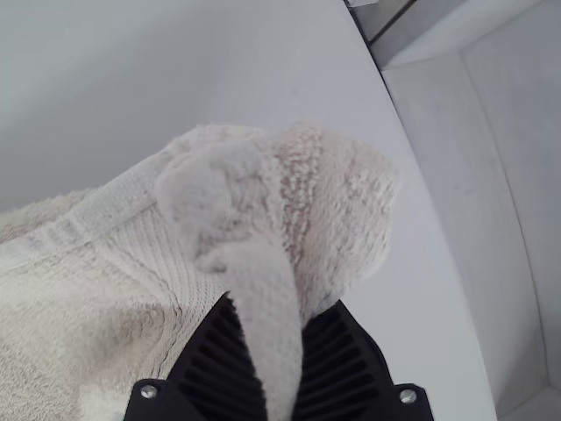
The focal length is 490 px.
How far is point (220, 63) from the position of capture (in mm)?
170

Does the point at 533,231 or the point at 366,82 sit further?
the point at 533,231

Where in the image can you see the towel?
(220, 193)

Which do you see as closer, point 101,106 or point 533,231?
point 101,106

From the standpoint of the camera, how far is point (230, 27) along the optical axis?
0.170 metres

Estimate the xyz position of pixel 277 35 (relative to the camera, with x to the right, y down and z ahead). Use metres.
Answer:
(-0.003, -0.071, 0.172)

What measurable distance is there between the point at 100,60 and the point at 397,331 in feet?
0.514

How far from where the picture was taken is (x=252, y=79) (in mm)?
171

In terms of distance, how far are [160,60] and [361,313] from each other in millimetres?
122

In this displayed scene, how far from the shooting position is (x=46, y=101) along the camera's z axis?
162 mm

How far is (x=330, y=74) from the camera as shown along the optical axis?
17.5cm

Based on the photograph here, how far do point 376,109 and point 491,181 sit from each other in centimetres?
33.8

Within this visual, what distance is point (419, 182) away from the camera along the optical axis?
0.182 meters

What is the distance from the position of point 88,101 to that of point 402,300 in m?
0.143

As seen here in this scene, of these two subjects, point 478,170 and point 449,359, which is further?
point 478,170

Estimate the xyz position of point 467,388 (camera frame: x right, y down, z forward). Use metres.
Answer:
(0.079, 0.073, 0.185)

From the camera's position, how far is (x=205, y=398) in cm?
9.9

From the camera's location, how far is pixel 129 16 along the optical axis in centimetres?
16.5
